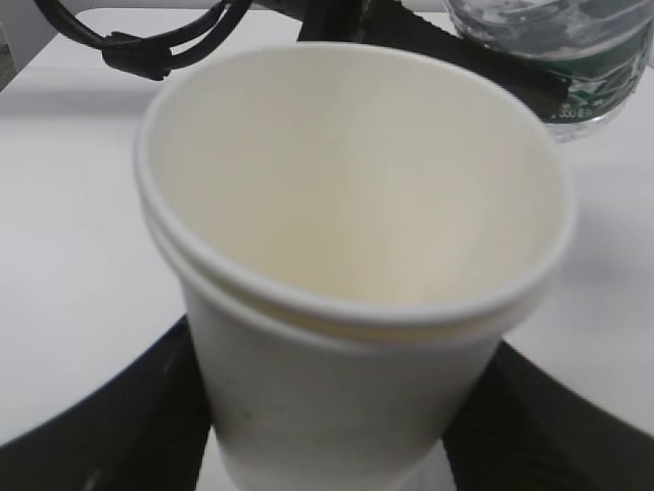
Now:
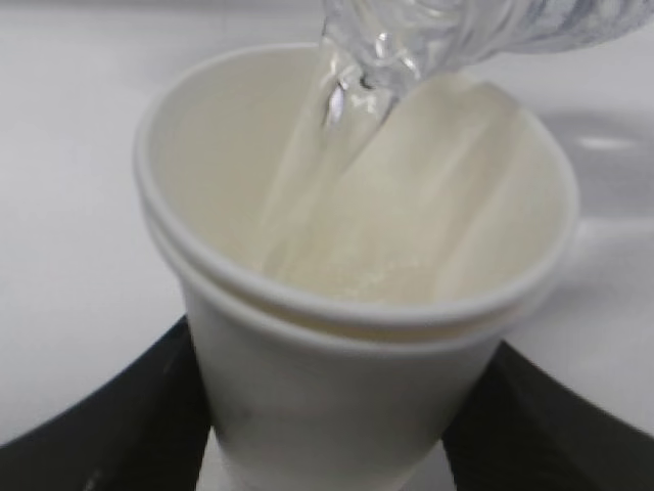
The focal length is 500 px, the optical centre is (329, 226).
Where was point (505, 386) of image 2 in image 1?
on the gripper
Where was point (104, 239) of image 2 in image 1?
[121, 320]
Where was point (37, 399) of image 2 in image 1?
hidden
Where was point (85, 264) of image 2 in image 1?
[103, 343]
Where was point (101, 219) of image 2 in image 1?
[118, 302]
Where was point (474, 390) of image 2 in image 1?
on the gripper
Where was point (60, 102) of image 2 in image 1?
[83, 199]
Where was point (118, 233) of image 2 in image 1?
[133, 314]
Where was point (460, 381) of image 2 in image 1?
on the gripper
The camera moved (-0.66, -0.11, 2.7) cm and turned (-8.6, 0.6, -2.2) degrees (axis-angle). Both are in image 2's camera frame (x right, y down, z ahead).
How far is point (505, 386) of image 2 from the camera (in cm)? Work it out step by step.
Same point in image 1: it moves with the camera, so can't triangulate
Depth by eye ≈ 8.1 cm
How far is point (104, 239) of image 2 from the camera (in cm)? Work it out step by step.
Same point in image 1: (121, 320)
Lens distortion: small
With the camera's turn undone = (121, 320) rotated by (8.6, -0.6, 2.2) degrees = (116, 236)
Shift in x = 116 − 104 = 12 px
Pixels from centre = 116 − 329 = -213 px
Depth = (focal length × move right − pixels from centre × move ahead) ÷ shift = (500 × (-0.66) − (-213) × 2.7) ÷ 12 = (-330 − (-575.1)) ÷ 12 = 245.1 ÷ 12 = 20.4 cm
